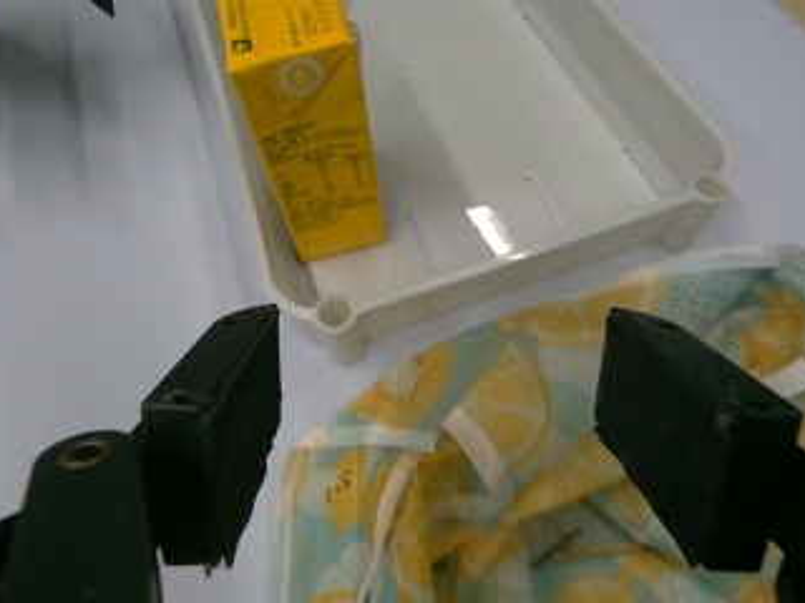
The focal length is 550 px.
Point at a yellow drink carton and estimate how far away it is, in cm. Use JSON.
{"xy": [293, 69], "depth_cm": 17.2}
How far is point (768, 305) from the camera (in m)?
0.184
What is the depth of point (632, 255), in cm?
25.3
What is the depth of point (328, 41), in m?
0.169
